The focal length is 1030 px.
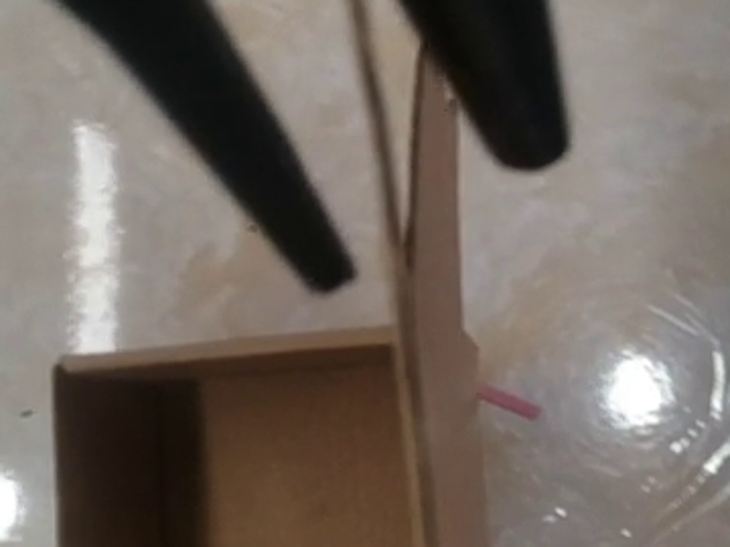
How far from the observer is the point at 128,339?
1.129 feet

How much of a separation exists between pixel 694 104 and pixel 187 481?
0.210 m

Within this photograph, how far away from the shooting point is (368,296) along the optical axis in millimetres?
339

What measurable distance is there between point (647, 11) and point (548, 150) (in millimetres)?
281

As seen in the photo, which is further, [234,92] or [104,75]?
[104,75]

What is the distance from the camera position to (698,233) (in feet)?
1.089

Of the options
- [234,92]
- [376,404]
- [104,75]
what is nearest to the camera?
[234,92]

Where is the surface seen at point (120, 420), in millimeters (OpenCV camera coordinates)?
(-71, 43, 297)

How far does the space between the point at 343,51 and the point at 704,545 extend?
8.19 inches

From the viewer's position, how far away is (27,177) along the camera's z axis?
0.366 metres

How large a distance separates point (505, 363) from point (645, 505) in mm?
63

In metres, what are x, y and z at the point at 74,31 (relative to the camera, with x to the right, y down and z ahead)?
(-0.110, -0.091, 0.381)

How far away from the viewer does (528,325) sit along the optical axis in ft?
1.082

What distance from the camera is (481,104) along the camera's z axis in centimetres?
10.6

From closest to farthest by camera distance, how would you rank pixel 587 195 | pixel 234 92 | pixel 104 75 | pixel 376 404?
1. pixel 234 92
2. pixel 376 404
3. pixel 587 195
4. pixel 104 75

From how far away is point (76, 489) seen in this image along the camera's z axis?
0.908ft

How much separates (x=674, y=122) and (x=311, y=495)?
6.88 inches

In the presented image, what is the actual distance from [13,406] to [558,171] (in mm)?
201

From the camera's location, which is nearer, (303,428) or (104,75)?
(303,428)

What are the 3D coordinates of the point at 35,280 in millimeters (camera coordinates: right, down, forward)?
(-115, 2, 354)

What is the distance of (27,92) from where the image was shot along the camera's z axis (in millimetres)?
376

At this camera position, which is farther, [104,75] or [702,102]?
[104,75]

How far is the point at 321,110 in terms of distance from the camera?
14.17 inches
